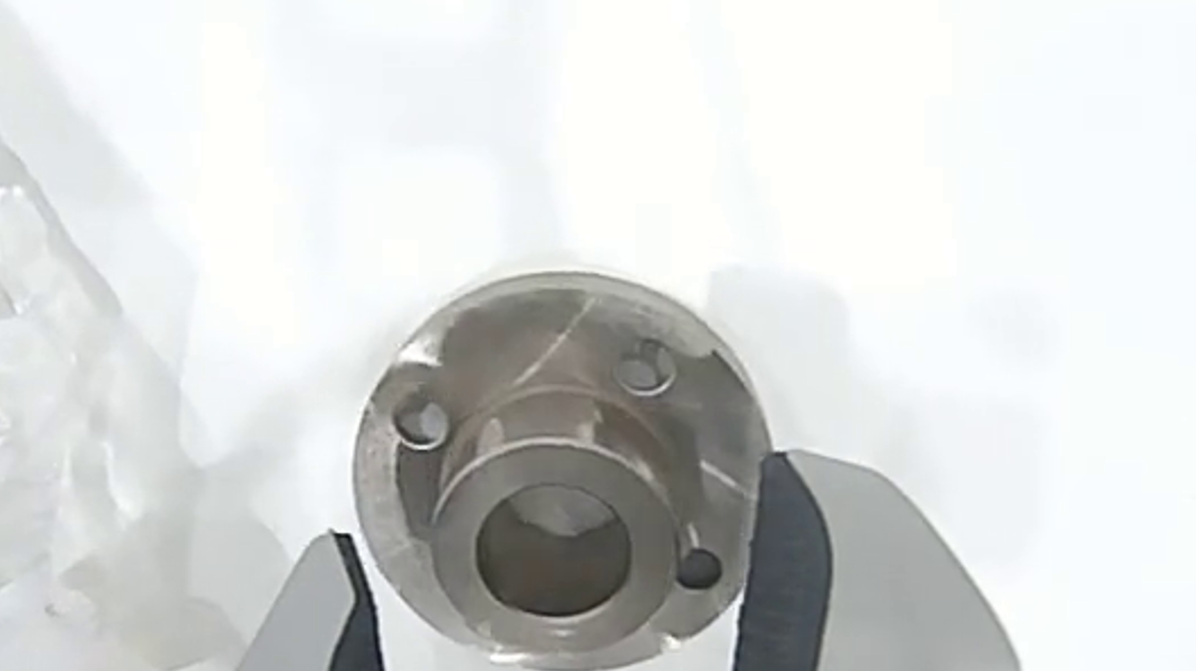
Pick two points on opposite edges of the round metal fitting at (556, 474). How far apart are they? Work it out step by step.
Actual span ~ 5.2 cm
Edge pixels: (520, 659), (595, 276)
Apparent span = sqrt((595 - 520)**2 + (659 - 276)**2) = 390 px
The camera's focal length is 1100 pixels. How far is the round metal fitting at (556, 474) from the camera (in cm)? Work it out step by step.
Distance from the camera = focal length * actual span / apparent span = 1100 * 5.2 / 390 = 14.7 cm
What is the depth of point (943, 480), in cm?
14.9
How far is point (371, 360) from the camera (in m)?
0.147
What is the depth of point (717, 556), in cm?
14.5
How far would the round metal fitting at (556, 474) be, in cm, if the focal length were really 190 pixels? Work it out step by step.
Distance from the camera = focal length * actual span / apparent span = 190 * 5.2 / 390 = 2.5 cm
